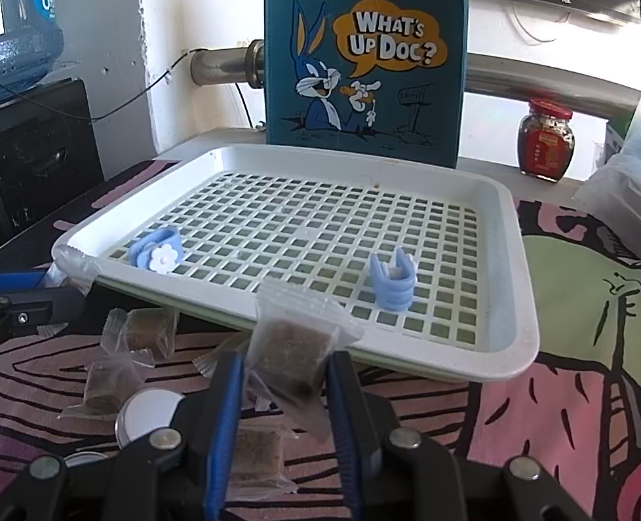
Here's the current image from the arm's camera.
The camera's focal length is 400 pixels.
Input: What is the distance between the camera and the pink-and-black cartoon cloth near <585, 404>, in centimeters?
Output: Approximately 17.8 centimeters
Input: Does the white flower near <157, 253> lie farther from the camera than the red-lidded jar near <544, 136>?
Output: No
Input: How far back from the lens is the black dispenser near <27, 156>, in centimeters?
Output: Approximately 40.0 centimeters
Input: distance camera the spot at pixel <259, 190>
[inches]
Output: Approximately 15.0 inches
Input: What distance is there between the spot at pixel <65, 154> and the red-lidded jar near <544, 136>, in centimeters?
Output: Approximately 65.1 centimeters
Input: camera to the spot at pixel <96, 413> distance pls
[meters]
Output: Approximately 0.159 meters
